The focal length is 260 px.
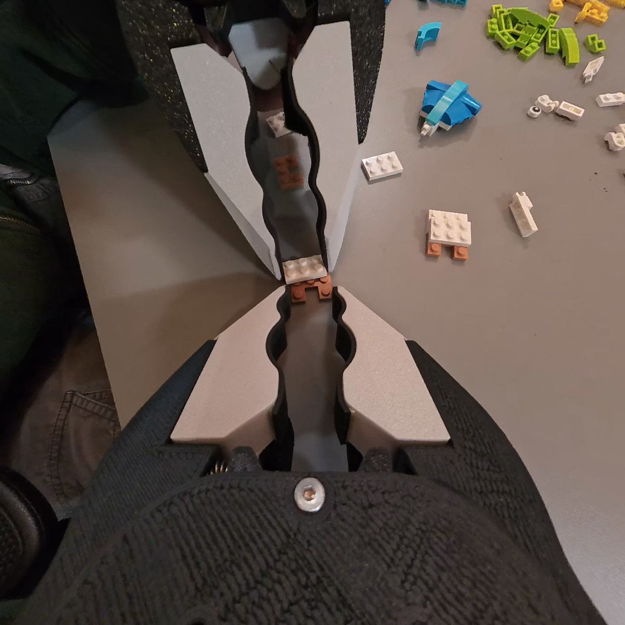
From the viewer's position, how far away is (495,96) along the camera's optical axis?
201mm

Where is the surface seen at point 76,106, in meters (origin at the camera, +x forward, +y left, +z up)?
(0.201, 0.181, 0.158)

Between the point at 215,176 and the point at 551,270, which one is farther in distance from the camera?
the point at 551,270

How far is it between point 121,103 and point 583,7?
0.385 metres

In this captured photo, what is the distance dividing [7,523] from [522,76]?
1.400 feet

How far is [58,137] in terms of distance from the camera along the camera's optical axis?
19.2 cm

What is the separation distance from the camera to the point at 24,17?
141mm

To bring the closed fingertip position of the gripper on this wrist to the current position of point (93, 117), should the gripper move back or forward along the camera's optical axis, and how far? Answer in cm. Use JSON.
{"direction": "forward", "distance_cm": 4.4}

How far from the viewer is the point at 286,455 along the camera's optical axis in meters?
0.131

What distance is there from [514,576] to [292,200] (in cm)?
18.3

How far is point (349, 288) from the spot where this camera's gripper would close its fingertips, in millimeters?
23

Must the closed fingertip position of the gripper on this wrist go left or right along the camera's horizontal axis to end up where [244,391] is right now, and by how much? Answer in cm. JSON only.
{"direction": "left", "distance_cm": 1.9}

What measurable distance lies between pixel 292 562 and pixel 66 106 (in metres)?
0.310

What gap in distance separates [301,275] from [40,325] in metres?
0.229

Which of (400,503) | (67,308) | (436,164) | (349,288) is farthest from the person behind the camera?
(67,308)

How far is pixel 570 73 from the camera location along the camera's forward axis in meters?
0.207

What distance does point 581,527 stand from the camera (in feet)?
0.397

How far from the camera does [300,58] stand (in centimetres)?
10.2

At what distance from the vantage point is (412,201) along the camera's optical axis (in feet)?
0.572

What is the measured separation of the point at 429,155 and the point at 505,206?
62 millimetres

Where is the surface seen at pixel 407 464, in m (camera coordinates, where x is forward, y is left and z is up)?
(0.061, -0.022, -0.035)

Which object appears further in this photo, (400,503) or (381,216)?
(381,216)

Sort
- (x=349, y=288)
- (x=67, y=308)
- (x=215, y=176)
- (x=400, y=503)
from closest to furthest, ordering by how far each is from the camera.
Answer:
(x=400, y=503) < (x=215, y=176) < (x=349, y=288) < (x=67, y=308)

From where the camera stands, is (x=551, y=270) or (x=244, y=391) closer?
(x=244, y=391)

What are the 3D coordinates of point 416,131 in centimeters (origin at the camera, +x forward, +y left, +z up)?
(19.2, -7.6, 13.2)

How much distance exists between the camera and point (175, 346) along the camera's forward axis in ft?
0.484

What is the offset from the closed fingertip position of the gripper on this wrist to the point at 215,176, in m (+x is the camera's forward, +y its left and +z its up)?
(-0.035, 0.043, 0.048)
